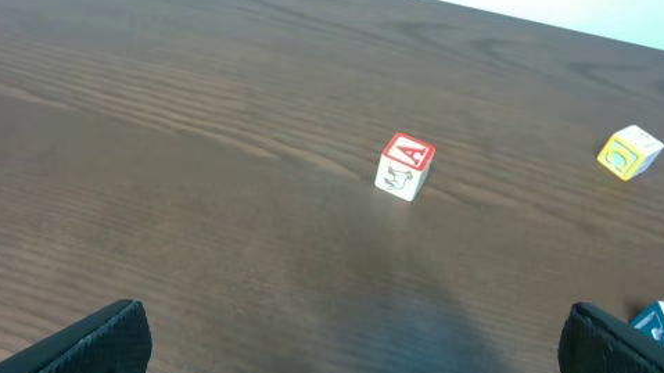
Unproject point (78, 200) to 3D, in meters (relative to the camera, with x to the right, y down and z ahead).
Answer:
(-0.158, 0.008, 0.286)

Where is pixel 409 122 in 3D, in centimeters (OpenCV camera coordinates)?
(6.6, -5.4, 37.7)

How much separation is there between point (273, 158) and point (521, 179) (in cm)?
19.1

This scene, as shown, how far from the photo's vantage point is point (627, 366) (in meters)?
0.072

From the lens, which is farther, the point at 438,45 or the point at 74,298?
the point at 438,45

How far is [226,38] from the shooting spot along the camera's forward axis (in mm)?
440

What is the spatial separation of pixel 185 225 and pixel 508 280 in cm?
20.3

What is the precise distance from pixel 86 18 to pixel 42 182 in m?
0.222

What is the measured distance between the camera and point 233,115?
0.358m

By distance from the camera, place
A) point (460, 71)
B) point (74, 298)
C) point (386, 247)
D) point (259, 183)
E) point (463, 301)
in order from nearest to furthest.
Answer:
point (74, 298) < point (463, 301) < point (386, 247) < point (259, 183) < point (460, 71)

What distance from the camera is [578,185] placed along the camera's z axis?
345 millimetres

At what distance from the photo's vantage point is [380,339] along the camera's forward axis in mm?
243

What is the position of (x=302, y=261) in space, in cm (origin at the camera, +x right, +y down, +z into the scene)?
(-1.7, 4.4, 27.2)

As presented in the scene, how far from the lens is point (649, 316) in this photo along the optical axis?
24.2 centimetres

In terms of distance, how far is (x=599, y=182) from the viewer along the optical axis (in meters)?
0.351

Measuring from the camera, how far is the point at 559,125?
400 millimetres

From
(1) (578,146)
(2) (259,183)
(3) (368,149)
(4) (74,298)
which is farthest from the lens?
(1) (578,146)

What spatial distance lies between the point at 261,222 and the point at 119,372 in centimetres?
20.1

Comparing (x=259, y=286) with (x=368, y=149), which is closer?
(x=259, y=286)

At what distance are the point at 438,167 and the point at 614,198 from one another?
0.140m

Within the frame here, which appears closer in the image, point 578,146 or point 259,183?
point 259,183

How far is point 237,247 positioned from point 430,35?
13.56 inches

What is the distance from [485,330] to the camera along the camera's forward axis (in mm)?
252
